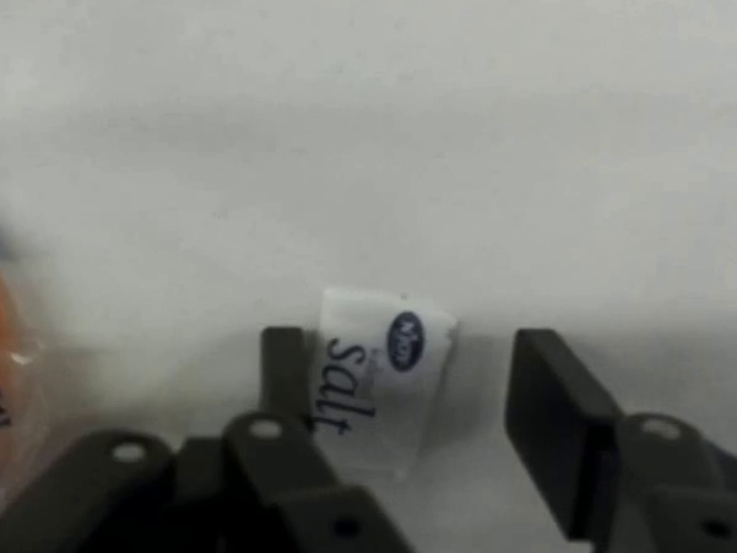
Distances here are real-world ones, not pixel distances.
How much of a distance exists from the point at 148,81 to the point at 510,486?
11.1 cm

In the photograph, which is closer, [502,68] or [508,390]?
[502,68]

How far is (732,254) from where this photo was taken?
18.2 centimetres

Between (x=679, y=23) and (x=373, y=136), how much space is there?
5.4 cm

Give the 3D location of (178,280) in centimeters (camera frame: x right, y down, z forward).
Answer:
(-3.5, 0.1, 16.2)

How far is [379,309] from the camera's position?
0.565 feet

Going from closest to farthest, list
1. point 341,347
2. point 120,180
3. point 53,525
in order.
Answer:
point 53,525 < point 120,180 < point 341,347

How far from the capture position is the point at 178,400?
17.2 centimetres

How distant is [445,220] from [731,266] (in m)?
0.057

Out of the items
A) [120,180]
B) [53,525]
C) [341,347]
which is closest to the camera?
[53,525]

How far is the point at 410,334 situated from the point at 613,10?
0.218ft

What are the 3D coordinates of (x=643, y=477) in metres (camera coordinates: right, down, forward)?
(0.034, 0.025, 0.118)

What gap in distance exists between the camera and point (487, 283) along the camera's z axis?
0.174 m

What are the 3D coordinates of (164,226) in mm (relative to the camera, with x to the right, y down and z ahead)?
(-36, -9, 158)

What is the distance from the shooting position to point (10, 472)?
0.141 m

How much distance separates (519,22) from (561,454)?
71 mm

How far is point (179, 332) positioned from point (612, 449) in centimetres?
7.9

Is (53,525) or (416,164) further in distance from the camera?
(416,164)

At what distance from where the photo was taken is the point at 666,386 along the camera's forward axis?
191 millimetres

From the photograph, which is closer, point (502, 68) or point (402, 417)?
point (502, 68)

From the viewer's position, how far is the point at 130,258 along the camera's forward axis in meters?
0.159

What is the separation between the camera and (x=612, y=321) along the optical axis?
0.183 m

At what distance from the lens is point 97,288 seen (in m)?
0.160
